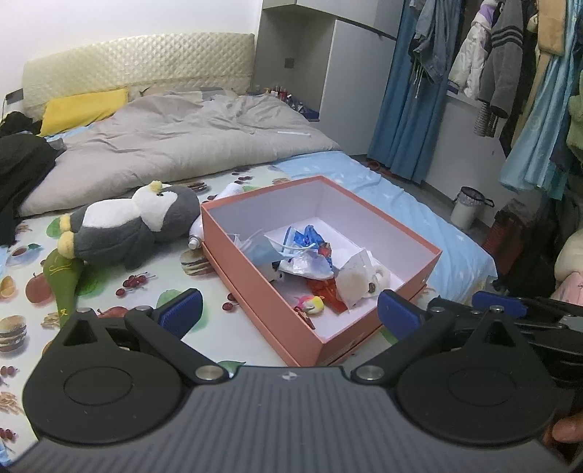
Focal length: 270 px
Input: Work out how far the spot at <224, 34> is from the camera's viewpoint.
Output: 1618 mm from the camera.
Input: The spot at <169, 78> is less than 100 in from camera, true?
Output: Yep
